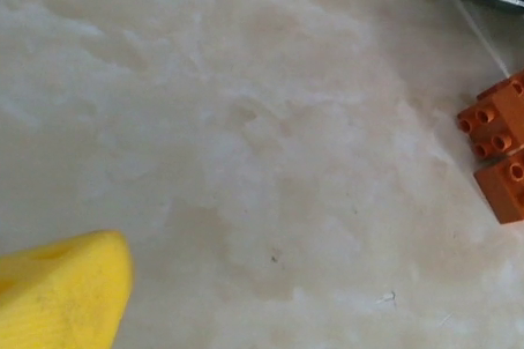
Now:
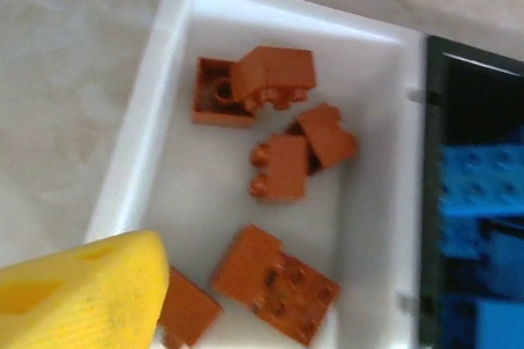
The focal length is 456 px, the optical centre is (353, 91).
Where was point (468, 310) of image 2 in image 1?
out of view
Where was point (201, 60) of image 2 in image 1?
out of view
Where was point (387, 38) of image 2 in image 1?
out of view
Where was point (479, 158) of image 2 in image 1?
out of view
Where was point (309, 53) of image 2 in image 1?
out of view
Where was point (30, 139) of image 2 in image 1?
out of view
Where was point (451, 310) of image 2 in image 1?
out of view
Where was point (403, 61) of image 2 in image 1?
out of view
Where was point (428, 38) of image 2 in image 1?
out of view
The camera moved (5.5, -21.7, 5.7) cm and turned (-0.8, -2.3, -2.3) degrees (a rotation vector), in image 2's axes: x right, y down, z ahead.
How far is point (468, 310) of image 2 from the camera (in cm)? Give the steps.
Match in image 1: out of view, so can't triangulate
Depth: about 21.9 cm
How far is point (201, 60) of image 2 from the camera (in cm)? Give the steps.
Match in image 1: out of view, so can't triangulate
Depth: about 23.4 cm
